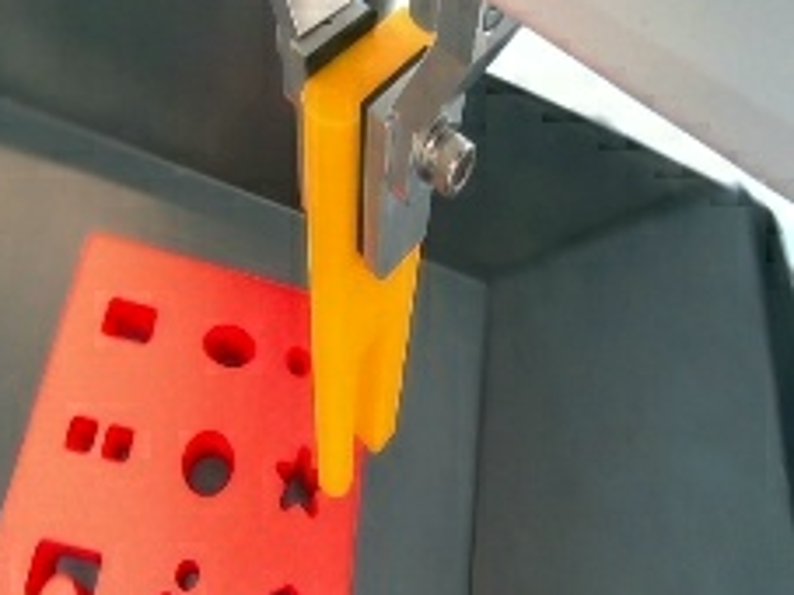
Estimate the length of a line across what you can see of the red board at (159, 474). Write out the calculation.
Physical size ≈ 22.5 cm
Opposite edges: (25, 448), (355, 513)
Apparent size = sqrt((355 - 25)^2 + (513 - 448)^2) = 336 px
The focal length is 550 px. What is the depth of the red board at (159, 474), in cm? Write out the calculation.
Depth = focal length * physical size / apparent size = 550 * 22.5 / 336 = 36.8 cm
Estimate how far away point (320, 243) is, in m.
0.149
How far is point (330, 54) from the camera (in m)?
0.132
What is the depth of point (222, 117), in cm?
47.9
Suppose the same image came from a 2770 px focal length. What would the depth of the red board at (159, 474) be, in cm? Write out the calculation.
Depth = focal length * physical size / apparent size = 2770 * 22.5 / 336 = 185.5 cm
